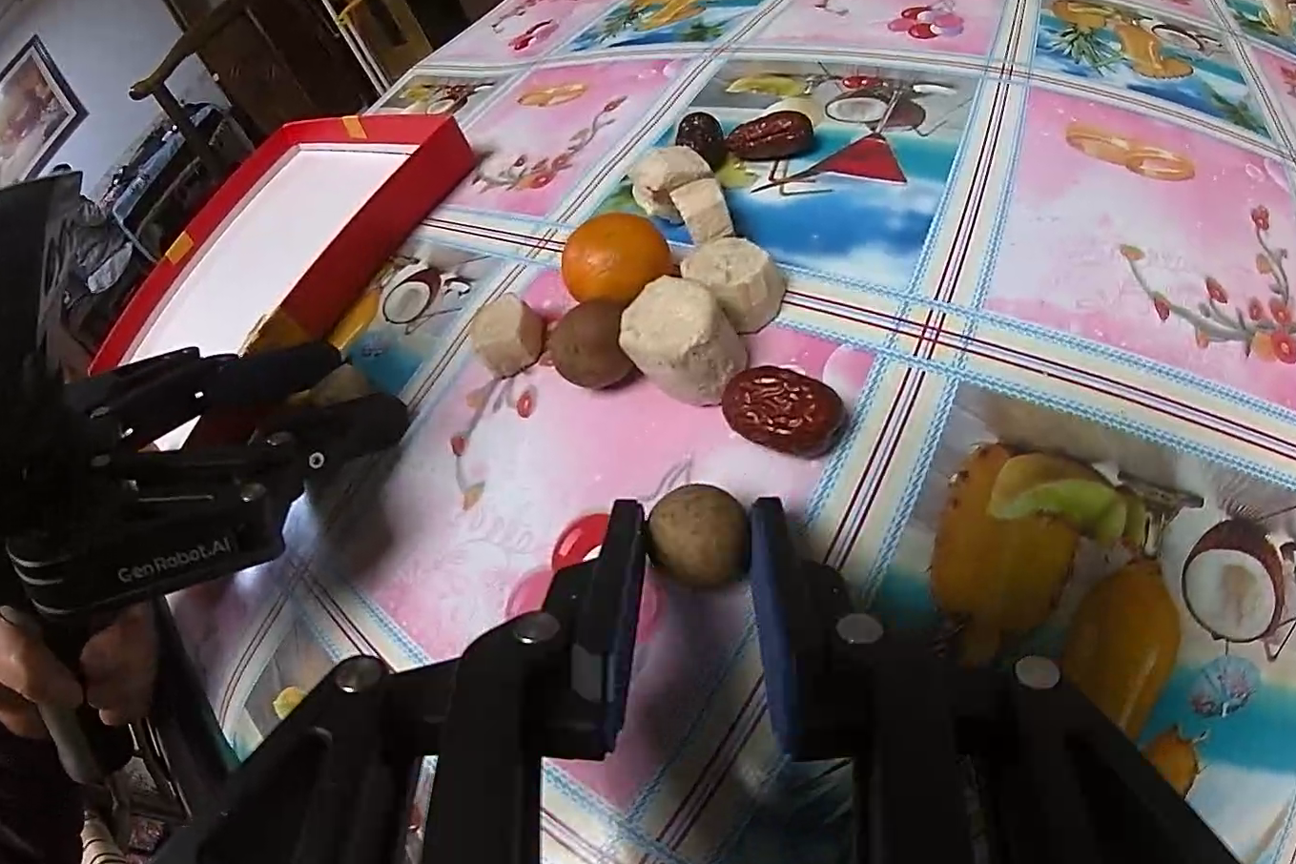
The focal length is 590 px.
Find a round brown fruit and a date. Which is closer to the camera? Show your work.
Round brown fruit: at (584, 343), depth ≈ 15.1 cm
Date: at (780, 408), depth ≈ 13.0 cm
Comparison: 13.0 < 15.1
Closer to the camera: date
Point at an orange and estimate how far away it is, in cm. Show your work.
Pixel: (615, 253)
Opposite edges: (569, 290), (655, 226)
Apparent size = √((655 − 569)² + (290 − 226)²) = 107 px
Physical size ≈ 3.0 cm
Depth = focal length × physical size ÷ apparent size = 590 × 3.0 ÷ 107 = 16.5 cm
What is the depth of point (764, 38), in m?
0.271
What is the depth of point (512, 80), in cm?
33.7
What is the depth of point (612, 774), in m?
0.102
